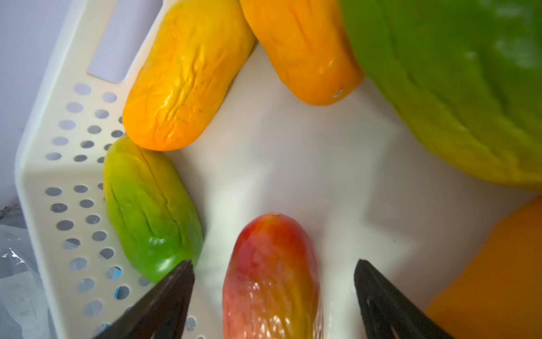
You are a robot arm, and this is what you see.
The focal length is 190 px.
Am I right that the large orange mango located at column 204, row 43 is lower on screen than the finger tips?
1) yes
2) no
2) no
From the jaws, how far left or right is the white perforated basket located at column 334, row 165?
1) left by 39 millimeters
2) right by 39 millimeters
2) right by 39 millimeters
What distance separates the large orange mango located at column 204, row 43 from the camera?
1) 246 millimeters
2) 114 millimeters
2) 114 millimeters
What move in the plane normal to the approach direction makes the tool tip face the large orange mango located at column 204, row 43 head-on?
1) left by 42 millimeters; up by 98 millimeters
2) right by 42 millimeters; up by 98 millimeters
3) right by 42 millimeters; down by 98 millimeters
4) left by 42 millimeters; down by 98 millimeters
1) left by 42 millimeters; up by 98 millimeters
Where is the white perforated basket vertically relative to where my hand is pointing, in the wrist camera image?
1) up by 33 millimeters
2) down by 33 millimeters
1) up by 33 millimeters
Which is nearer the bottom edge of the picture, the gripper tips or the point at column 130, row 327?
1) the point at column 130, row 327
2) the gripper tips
1) the point at column 130, row 327
